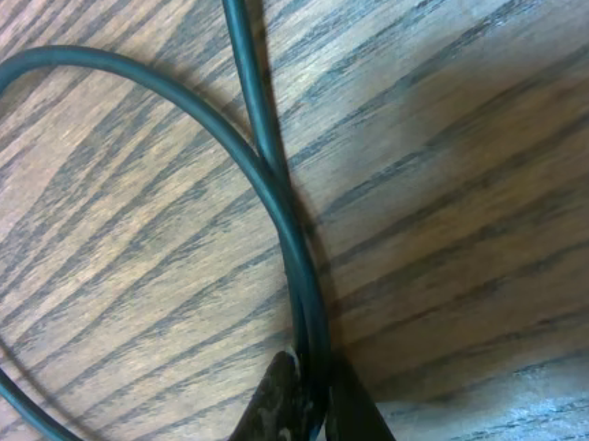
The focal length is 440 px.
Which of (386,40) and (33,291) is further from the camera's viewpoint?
(33,291)

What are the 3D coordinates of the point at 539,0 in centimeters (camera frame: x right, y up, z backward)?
(4.0, 3.6, -6.9)

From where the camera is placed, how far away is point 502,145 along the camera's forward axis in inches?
2.99

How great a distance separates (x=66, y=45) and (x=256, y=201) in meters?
0.059

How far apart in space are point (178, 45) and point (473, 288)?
79 mm

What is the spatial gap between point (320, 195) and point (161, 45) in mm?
47

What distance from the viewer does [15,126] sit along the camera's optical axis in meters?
0.119

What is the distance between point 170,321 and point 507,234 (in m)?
0.084

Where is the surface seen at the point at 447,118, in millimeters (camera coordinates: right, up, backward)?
(28, 19, -78)

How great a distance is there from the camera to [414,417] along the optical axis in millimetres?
97

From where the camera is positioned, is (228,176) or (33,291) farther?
(33,291)

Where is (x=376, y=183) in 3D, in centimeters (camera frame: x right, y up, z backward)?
(1.6, 0.7, -8.7)

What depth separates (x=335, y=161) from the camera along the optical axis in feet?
0.292

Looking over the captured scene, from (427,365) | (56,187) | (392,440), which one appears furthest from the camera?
(56,187)

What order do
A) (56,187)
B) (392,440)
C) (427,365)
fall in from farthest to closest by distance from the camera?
(56,187) > (427,365) > (392,440)

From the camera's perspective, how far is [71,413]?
14.1 centimetres

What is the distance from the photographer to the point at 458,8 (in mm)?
73

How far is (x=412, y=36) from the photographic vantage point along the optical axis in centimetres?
7.7

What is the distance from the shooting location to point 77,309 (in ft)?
0.420

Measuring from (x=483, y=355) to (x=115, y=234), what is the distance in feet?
0.299

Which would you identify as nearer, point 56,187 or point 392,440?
point 392,440

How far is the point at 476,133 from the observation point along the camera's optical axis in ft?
0.253
